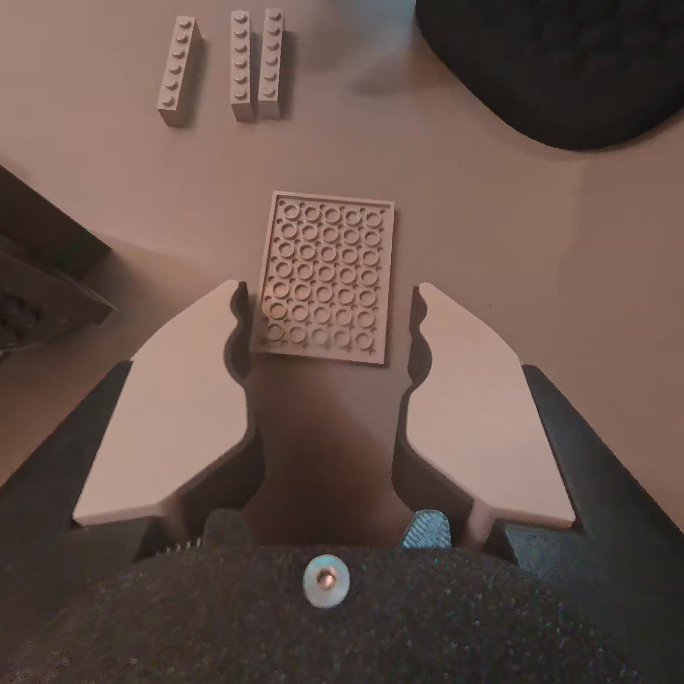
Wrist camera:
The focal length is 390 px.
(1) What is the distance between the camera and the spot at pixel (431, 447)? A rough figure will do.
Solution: 7 cm
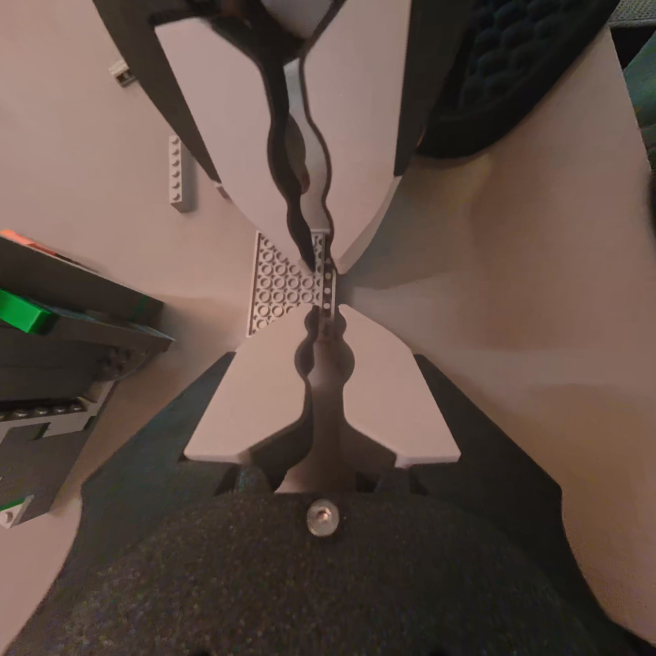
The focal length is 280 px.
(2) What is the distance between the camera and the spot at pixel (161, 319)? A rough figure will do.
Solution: 16 cm
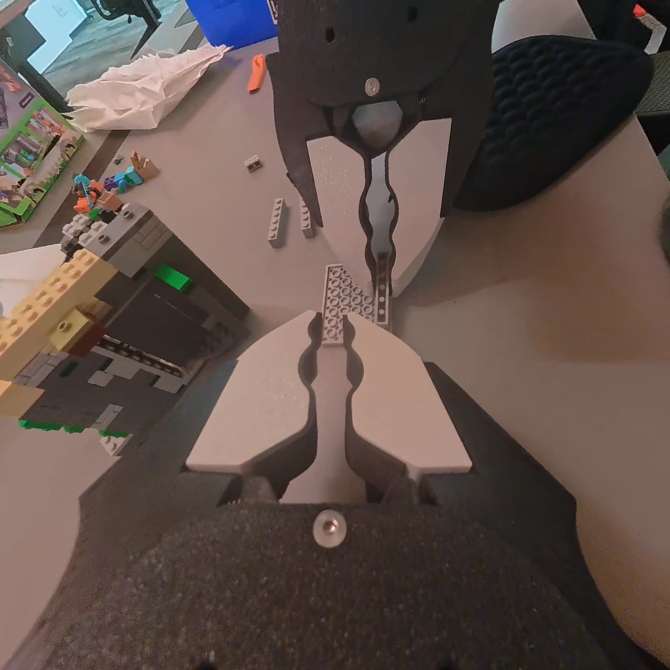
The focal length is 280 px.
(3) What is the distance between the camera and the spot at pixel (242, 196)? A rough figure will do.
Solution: 28 cm
